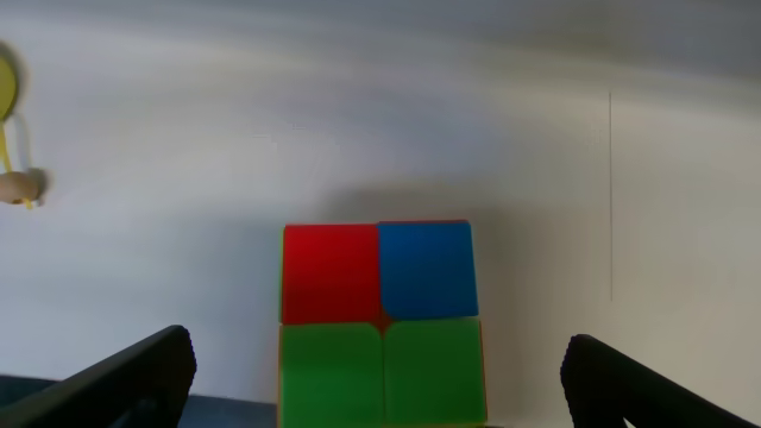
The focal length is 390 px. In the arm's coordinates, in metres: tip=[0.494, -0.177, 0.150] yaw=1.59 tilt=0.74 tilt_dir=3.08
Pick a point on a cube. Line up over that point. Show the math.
Cube: at (381, 321)
Spot straight below the gripper: (379, 337)
Error right in the picture ≈ 0.000 m
Error up in the picture ≈ 0.004 m
Picture right, in the arm's axes = (cos(yaw), sin(yaw)) = (cos(1.59), sin(1.59)) = (-0.019, 1.000)
Picture up, in the arm's axes = (-sin(yaw), cos(yaw)) = (-1.000, -0.019)
Move = error right * picture right + error up * picture up = 0.000 * (-0.019, 1.000) + 0.004 * (-1.000, -0.019) = (-0.004, 0.000) m
New position = tip + move = (0.494, -0.177) + (-0.004, 0.000) = (0.490, -0.177) m
Distance to move = sqrt((-0.004)^2 + 0.000^2) = 0.004 m
Lined up before moving (within 0.02 m)? 0.004 < 0.02, so yes
